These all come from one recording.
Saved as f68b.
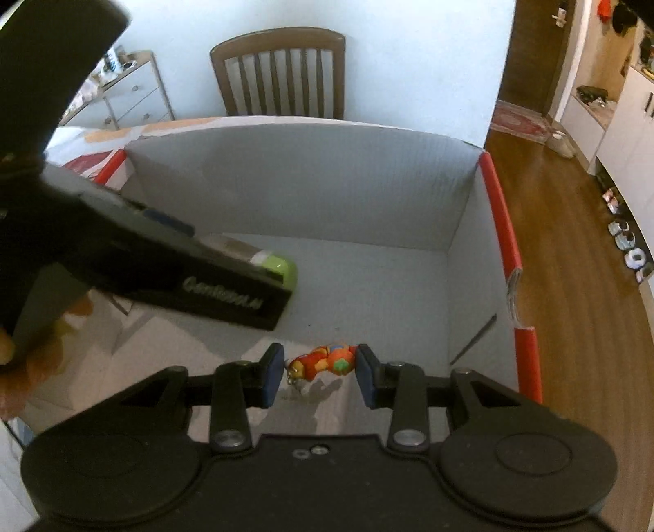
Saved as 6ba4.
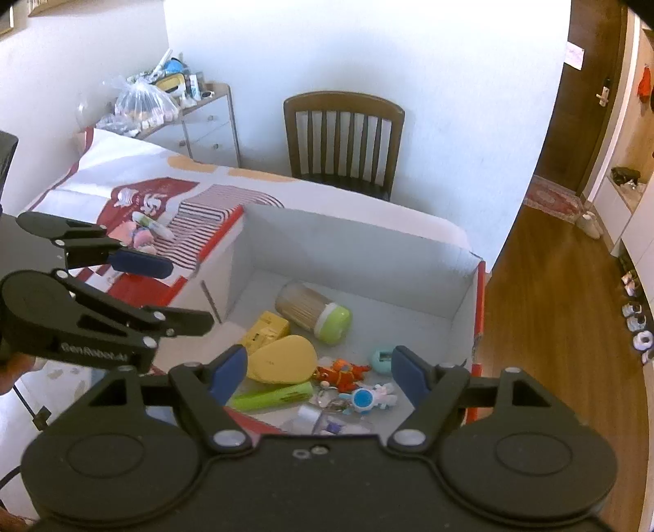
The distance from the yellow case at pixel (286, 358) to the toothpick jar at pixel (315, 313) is 5.6 cm.
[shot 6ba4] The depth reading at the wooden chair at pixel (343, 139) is 111.0 cm.
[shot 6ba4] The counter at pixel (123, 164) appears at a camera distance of 70.0 cm.
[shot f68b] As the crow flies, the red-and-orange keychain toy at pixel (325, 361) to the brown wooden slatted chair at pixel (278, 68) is 106.5 cm.
